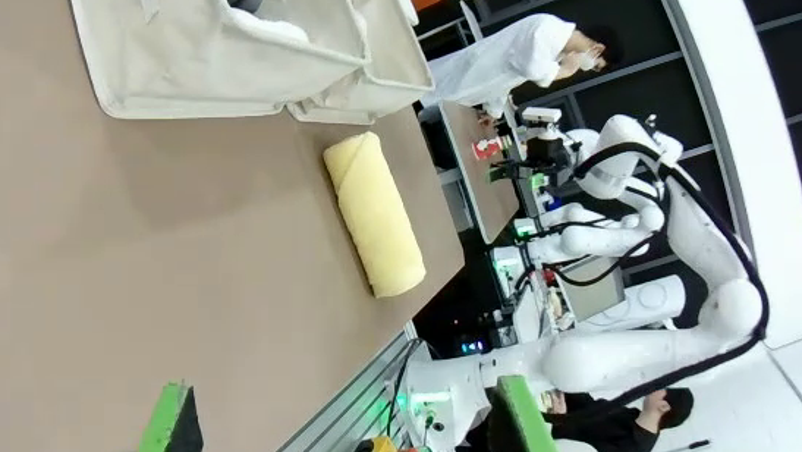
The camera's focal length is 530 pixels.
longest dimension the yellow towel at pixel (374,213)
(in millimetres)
208 mm
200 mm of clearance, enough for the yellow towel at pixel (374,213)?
Yes
